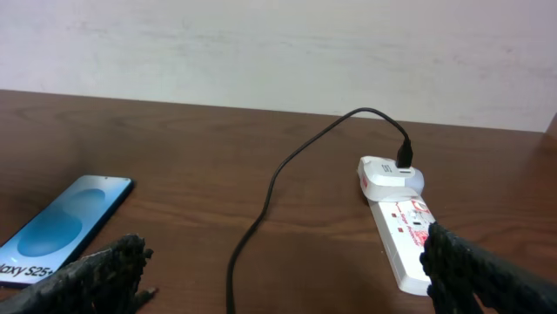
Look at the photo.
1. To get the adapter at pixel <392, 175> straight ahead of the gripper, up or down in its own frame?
In the gripper's frame, pointing straight at the adapter at pixel <392, 175> requires the gripper to move down.
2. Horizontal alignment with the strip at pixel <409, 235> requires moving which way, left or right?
With the gripper as reference, the strip at pixel <409, 235> sits to the right.
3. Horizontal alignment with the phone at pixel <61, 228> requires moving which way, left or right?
With the gripper as reference, the phone at pixel <61, 228> sits to the left.
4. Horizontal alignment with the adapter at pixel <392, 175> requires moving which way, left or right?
With the gripper as reference, the adapter at pixel <392, 175> sits to the right.
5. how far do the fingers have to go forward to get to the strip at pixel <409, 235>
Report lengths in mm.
The along-axis distance from the fingertips to the strip at pixel <409, 235> works out to 155 mm.
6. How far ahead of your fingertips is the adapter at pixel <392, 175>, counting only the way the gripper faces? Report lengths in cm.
The approach depth from the fingertips to the adapter at pixel <392, 175> is about 22.3 cm.
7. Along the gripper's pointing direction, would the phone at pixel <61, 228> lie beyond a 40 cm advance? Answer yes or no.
no
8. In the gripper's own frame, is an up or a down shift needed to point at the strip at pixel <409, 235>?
To aim directly at the strip at pixel <409, 235>, the end effector must shift, in its own frame, down.
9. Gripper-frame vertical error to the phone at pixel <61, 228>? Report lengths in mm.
For the arm to point straight at the phone at pixel <61, 228>, its up/down shift in gripper coordinates is 117 mm down.
